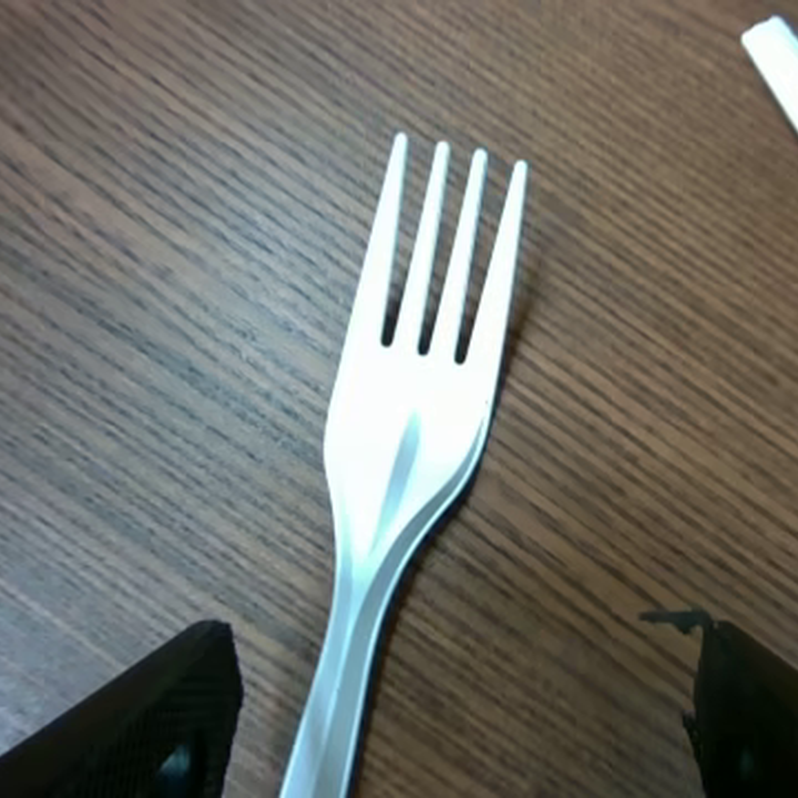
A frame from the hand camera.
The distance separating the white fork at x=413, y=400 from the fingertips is 0.045 meters.
